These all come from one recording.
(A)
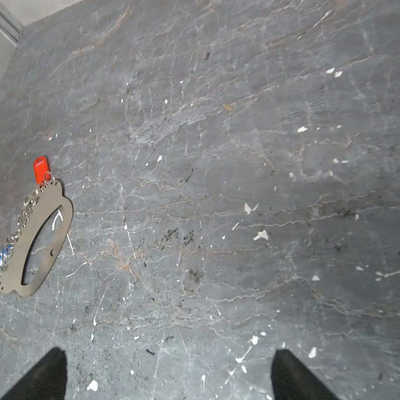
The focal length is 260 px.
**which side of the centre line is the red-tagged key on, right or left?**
left

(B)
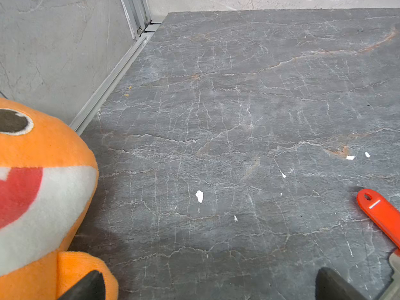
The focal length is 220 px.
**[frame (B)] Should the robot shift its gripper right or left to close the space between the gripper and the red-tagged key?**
right

